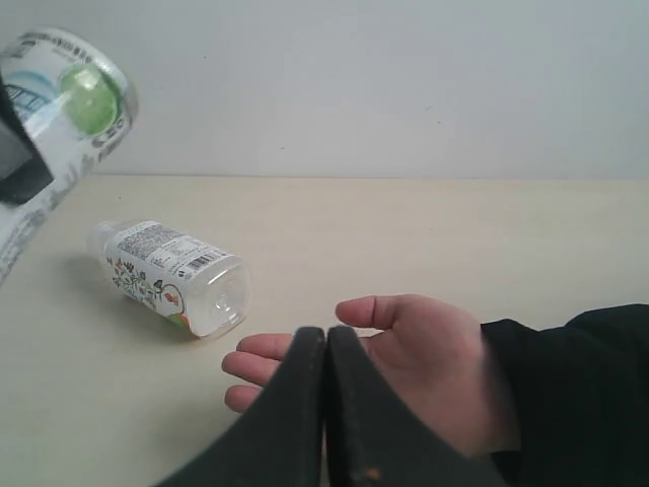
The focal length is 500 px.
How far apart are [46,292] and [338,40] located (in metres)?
0.41

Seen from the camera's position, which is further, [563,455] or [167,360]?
[167,360]

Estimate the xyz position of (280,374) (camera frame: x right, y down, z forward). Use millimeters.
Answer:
(-8, 28, 91)

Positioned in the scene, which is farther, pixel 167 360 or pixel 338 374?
pixel 167 360

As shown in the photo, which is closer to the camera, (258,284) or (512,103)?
(258,284)

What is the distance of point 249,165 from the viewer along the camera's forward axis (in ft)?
2.28

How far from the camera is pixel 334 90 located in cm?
62.4

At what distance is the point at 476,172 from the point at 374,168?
0.444 ft

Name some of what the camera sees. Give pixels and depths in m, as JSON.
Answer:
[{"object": "pale wall", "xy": [355, 82], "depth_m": 0.615}, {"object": "dark sleeve", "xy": [577, 386], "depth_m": 0.215}]

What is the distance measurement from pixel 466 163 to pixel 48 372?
526 mm

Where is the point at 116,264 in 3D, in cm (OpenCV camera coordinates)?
(-17.4, 3.4, 42.3)

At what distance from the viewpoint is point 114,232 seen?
443 mm

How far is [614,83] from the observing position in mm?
589

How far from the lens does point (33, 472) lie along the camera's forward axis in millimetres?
316

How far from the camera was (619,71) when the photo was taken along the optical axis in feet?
1.91

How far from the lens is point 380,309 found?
282 millimetres

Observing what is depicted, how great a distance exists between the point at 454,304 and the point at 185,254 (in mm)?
237

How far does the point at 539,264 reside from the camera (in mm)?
499
